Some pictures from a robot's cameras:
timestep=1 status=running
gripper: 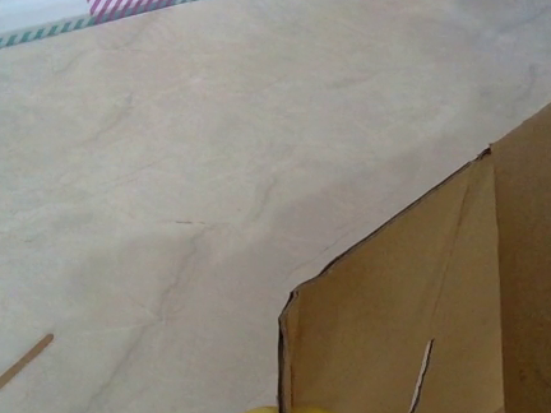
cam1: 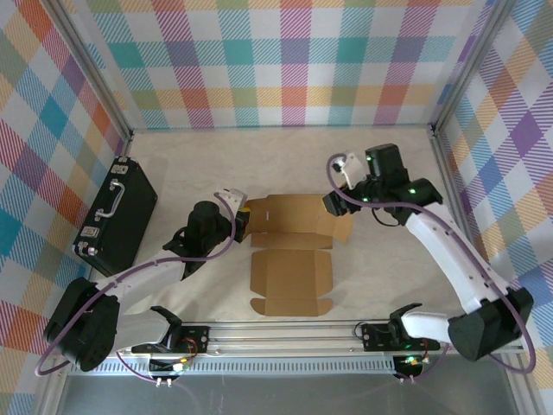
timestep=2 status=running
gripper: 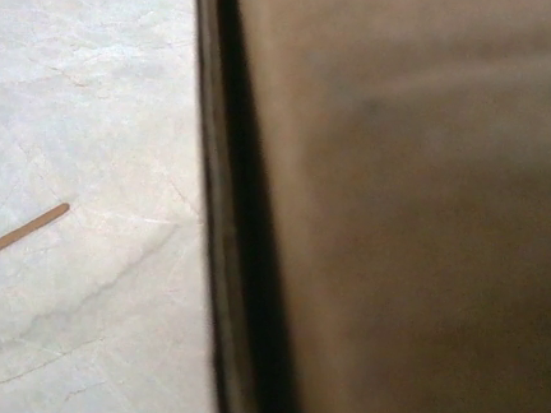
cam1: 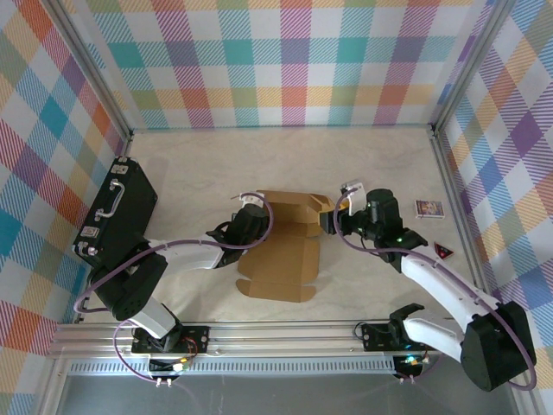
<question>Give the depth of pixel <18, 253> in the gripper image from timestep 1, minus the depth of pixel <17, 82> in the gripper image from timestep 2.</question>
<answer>4.2 cm</answer>
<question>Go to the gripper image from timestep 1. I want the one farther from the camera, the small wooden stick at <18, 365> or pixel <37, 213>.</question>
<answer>pixel <37, 213></answer>
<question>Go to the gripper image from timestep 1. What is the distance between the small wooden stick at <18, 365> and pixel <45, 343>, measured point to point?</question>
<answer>about 1.6 cm</answer>
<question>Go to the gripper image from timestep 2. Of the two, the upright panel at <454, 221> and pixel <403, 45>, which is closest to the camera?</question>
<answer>the upright panel at <454, 221></answer>
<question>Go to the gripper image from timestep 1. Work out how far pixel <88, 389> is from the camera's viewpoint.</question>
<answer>about 23.3 cm</answer>
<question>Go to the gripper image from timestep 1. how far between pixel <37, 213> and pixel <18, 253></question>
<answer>about 3.1 cm</answer>
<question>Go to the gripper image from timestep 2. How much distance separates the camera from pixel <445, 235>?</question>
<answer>about 18.7 cm</answer>
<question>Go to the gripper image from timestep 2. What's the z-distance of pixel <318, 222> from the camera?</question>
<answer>about 19.1 cm</answer>
